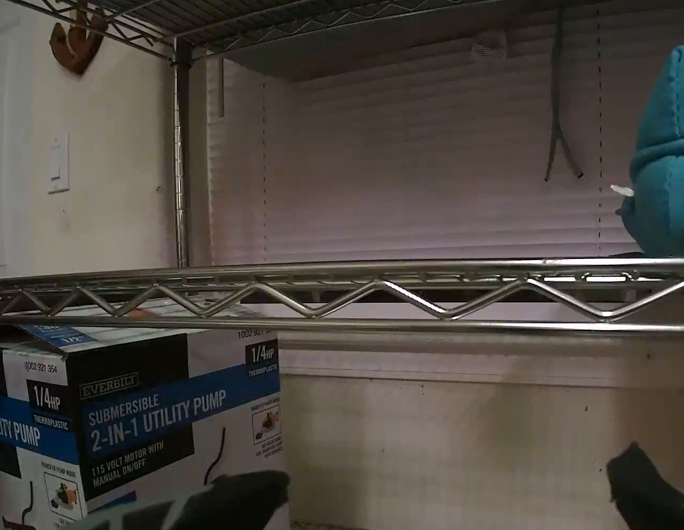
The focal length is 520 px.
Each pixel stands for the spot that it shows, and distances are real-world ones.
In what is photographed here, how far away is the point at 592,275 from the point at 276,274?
5.28 inches

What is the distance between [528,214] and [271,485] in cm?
71.0

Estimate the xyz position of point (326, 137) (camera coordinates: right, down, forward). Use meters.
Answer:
(-0.029, -0.219, 0.915)

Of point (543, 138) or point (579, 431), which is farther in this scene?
point (543, 138)

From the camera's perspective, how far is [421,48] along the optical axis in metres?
0.825

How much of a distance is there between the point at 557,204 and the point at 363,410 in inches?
17.19

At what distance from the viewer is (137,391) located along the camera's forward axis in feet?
1.369

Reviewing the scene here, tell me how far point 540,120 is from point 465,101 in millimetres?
120

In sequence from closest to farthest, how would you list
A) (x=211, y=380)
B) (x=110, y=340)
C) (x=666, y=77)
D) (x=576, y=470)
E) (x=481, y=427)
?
(x=666, y=77) < (x=110, y=340) < (x=211, y=380) < (x=576, y=470) < (x=481, y=427)

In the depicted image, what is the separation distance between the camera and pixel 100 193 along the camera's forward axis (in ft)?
3.460

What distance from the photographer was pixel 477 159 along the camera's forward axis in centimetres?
78.2

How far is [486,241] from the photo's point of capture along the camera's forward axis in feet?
2.542

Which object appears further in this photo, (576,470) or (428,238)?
(428,238)

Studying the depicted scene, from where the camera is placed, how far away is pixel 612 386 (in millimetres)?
624

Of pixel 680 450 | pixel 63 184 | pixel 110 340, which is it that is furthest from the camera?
pixel 63 184

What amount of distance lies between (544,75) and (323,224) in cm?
42.8

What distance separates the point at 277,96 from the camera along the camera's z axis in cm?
96.3

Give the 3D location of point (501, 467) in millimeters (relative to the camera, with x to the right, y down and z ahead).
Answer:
(225, 291, 693)

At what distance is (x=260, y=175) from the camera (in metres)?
0.985

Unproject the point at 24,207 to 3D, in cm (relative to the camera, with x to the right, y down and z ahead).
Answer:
(-73.8, -14.1, 124.0)

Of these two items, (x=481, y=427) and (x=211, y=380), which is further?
(x=481, y=427)

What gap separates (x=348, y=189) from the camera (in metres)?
0.896

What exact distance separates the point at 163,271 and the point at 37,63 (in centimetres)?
116.1
